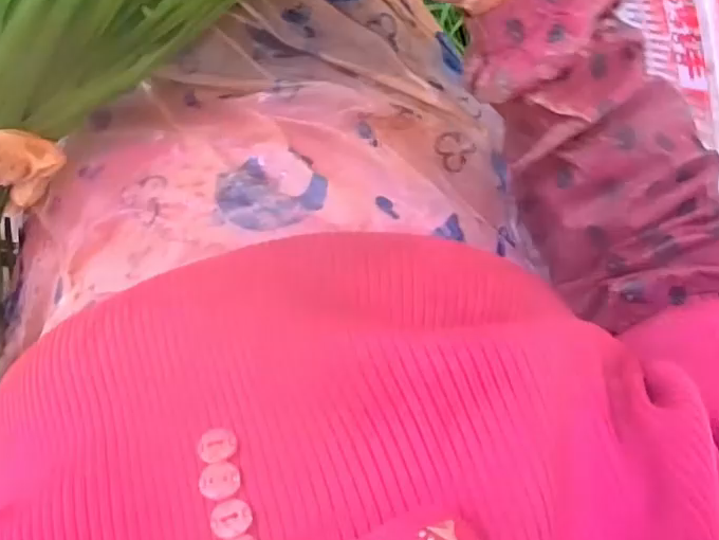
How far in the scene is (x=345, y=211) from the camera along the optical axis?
0.29m

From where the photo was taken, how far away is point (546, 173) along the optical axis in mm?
309

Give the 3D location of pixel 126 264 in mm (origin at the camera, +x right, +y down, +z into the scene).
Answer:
(-103, -1, 278)

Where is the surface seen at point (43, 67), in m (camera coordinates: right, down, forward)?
(-0.143, -0.090, 0.259)

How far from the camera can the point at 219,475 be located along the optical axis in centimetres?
19.2

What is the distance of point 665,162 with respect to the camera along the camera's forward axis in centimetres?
28.2

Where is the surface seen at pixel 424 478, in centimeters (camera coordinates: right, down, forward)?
(2.1, 5.9, 17.9)

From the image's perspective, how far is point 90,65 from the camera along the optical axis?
28.1 centimetres

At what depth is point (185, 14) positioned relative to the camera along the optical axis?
0.31 metres

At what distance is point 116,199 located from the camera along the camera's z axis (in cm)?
27.9

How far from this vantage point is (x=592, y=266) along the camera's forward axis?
1.020ft

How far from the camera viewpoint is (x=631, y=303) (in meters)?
0.28
